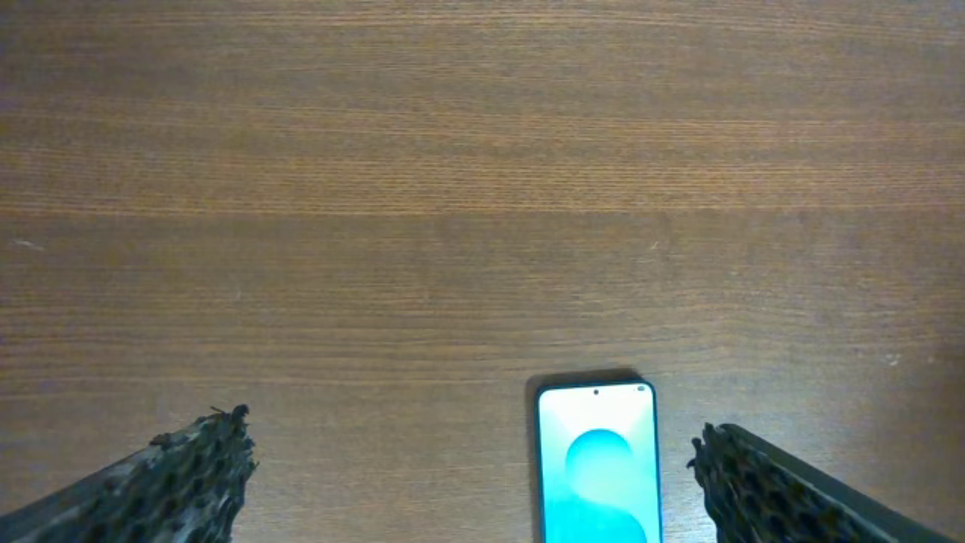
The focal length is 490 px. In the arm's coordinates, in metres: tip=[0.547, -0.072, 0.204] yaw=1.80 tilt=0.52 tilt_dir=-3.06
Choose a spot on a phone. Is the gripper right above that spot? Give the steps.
Phone: at (597, 459)
Where the gripper would land: (452, 345)
Gap right in the image ~ 0.089 m
Gap up in the image ~ -0.068 m
Image right, in the arm's axes = (cos(yaw), sin(yaw)) = (cos(1.80), sin(1.80)) = (-0.227, 0.974)
Image up, in the arm's axes = (-sin(yaw), cos(yaw)) = (-0.974, -0.227)
Move = gap right * image right + gap up * image up = 0.089 * (-0.227, 0.974) + (-0.068) * (-0.974, -0.227) = (0.046, 0.102) m
New position = tip + move = (0.547, -0.072) + (0.046, 0.102) = (0.593, 0.030) m
Distance to move = sqrt(0.046**2 + 0.102**2) = 0.112 m
Lined up (within 0.02 m)? 0.112 >= 0.02, so no
